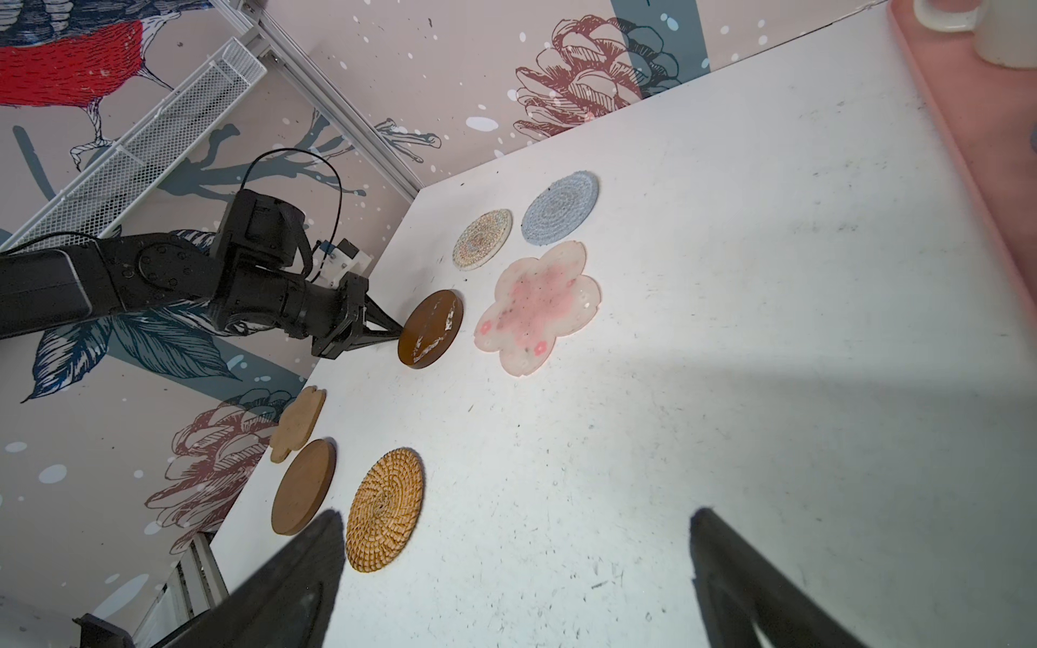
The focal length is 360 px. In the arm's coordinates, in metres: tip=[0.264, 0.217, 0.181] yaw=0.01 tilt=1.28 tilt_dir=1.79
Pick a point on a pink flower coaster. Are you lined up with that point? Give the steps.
Pink flower coaster: at (549, 298)
Going straight down, the gripper lands at: (692, 601)
Error right in the picture ≈ -0.064 m
Error up in the picture ≈ 0.248 m
Picture right, in the arm's axes = (cos(yaw), sin(yaw)) = (cos(0.01), sin(0.01)) = (1.000, 0.010)
Picture up, in the arm's axes = (-sin(yaw), cos(yaw)) = (-0.010, 1.000)
Move = error right × picture right + error up × picture up = -0.064 × (1.000, 0.010) + 0.248 × (-0.010, 1.000) = (-0.066, 0.247) m
Goal = tip + move = (0.264, 0.217) + (-0.066, 0.247) = (0.198, 0.464) m
Distance to move = √((-0.066)² + 0.247²) = 0.256 m
Lined up (within 0.02 m)? 0.256 ≥ 0.02, so no
